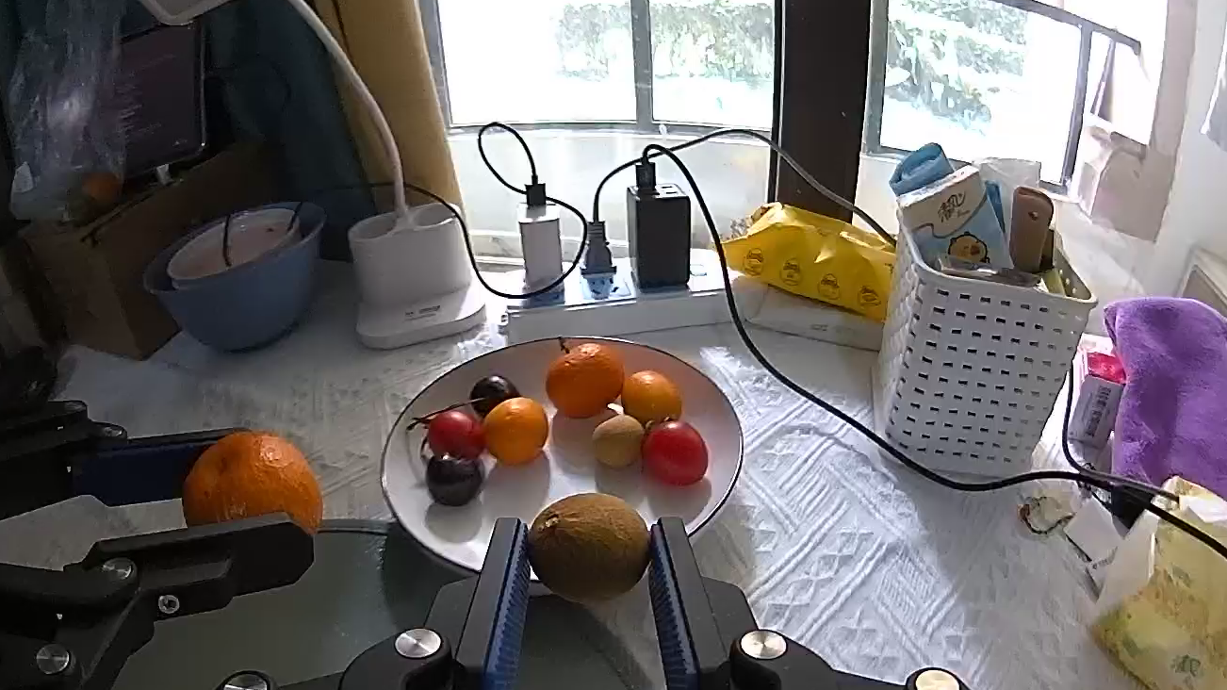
If the robot turned its wrist camera as little as possible so that the white desk lamp just slipped out of view, would it turn right or left?
Options: right | left
Answer: right
To slide the white bowl at pixel (256, 231) toward the centre of the photo, which side of it should I push, left or right?
Options: left | right
Answer: left
Drag the white desk lamp horizontally toward the nearest side edge of the frame. Which of its sides is at the front, right or left?
Options: left | right
Answer: left
